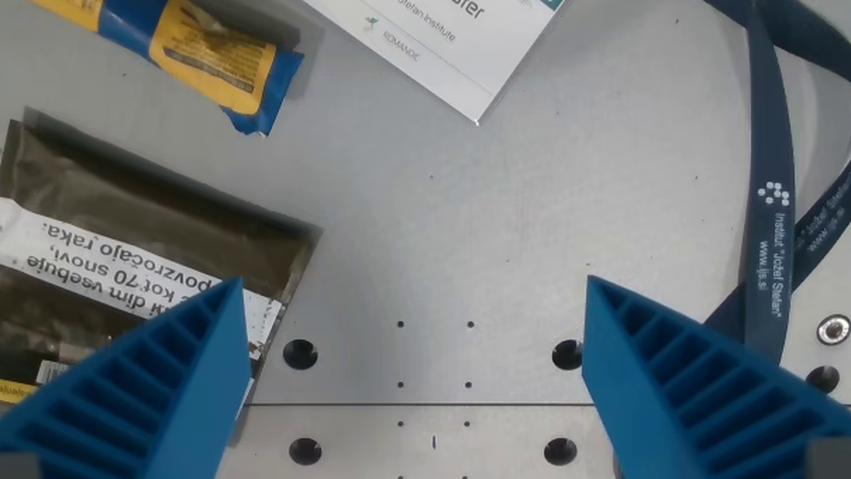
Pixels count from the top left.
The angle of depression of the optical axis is 69°.
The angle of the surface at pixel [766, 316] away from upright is 86°.
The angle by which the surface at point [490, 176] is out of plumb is 90°.
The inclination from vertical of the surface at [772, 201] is 62°.
